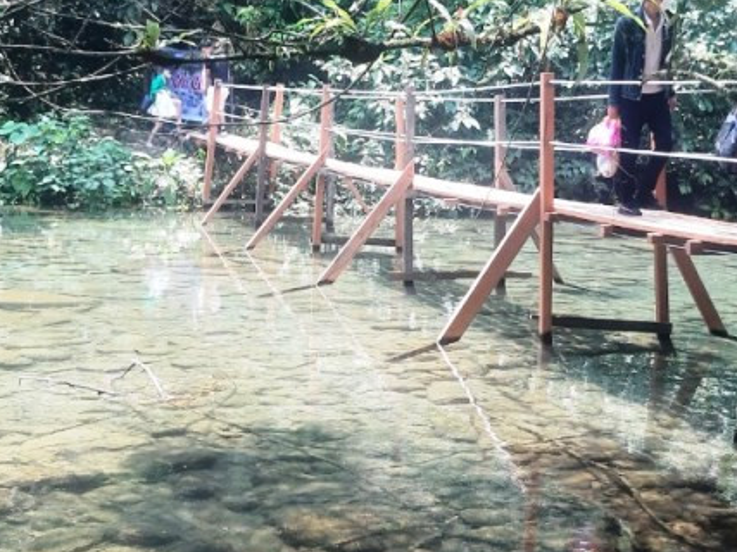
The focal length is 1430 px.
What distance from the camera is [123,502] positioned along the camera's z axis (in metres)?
5.35

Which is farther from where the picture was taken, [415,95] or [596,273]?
[596,273]

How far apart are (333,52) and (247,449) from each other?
7.96 feet

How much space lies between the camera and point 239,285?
10.4 meters

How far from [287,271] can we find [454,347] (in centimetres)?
318

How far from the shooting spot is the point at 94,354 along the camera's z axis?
7865 mm

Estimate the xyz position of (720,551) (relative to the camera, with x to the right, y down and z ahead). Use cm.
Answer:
(118, 92, 482)

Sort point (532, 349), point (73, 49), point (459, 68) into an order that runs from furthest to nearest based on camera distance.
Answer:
point (459, 68)
point (532, 349)
point (73, 49)

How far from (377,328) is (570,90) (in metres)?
6.77

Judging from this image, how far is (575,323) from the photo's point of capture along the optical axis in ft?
26.9

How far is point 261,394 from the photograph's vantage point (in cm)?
706

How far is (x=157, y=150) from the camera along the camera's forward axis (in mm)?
16939

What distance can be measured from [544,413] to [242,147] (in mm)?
7664

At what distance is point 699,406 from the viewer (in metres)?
6.96

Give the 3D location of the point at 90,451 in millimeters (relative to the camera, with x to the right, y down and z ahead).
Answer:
(-1115, 700, 5996)

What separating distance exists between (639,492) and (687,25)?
907cm

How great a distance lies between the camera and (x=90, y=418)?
257 inches

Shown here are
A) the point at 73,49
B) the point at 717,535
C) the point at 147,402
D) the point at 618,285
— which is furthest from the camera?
the point at 618,285

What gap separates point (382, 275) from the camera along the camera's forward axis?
36.9 feet

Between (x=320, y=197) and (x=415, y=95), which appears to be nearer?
(x=415, y=95)

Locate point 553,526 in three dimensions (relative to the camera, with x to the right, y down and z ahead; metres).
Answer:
(0.65, 0.88, 5.08)

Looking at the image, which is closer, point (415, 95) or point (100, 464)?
point (100, 464)

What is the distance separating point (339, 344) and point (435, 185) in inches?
68.7
